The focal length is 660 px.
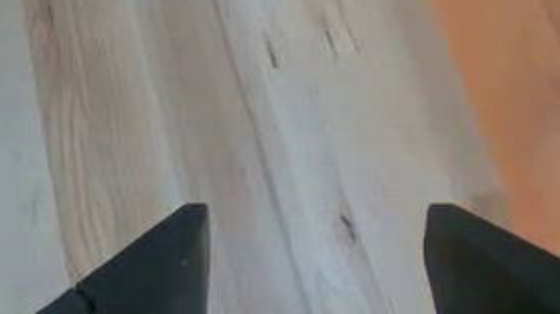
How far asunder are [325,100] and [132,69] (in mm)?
78

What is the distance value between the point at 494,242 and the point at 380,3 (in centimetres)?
21.6

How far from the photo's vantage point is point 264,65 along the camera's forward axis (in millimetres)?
268

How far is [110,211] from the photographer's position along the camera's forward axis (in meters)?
0.235

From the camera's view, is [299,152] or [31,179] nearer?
[31,179]

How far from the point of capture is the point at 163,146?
248mm

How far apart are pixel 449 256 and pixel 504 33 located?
166 millimetres

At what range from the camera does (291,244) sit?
24.4 cm

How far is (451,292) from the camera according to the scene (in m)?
0.097

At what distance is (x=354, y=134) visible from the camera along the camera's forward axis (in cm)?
26.5

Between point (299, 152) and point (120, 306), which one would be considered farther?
point (299, 152)

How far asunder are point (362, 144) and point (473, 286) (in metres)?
0.177

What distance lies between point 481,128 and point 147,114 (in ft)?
0.448

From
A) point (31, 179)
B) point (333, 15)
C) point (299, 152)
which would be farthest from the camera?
point (333, 15)

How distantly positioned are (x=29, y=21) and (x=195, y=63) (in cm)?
6.8

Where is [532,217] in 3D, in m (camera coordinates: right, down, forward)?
(0.095, 0.023, 0.254)

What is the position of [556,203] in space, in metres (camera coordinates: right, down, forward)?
(0.097, 0.016, 0.236)

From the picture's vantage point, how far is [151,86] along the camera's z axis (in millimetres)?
255

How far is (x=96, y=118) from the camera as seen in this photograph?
24.6cm

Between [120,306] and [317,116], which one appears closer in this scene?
[120,306]

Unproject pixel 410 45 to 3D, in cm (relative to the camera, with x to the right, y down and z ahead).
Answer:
(5.6, -4.8, 28.5)

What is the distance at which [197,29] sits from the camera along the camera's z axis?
10.55 inches

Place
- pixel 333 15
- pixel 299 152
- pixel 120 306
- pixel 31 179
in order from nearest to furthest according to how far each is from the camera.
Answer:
pixel 120 306 → pixel 31 179 → pixel 299 152 → pixel 333 15
